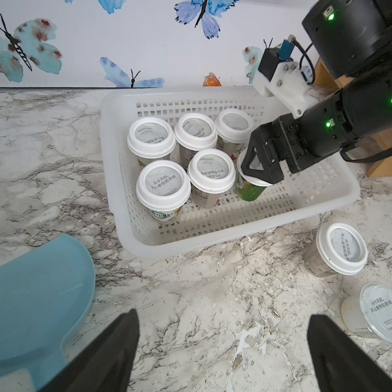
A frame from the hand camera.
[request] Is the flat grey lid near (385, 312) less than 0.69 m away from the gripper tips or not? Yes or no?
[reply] yes
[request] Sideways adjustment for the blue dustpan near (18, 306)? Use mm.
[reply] 244 mm left
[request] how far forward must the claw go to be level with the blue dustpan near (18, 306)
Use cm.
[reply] around 11.8 cm
